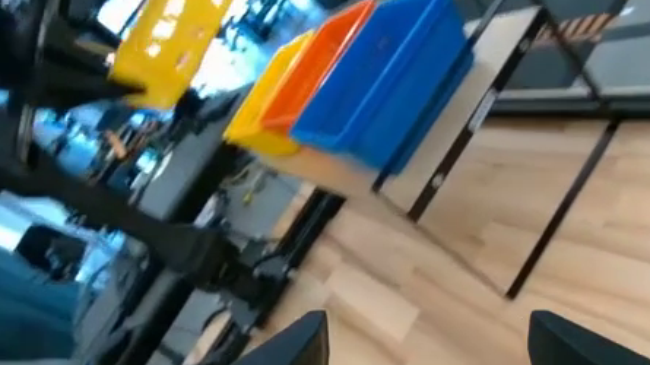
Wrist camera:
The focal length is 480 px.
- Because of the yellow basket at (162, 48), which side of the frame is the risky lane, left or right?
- Left.
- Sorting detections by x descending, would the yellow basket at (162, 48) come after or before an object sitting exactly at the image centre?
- After.
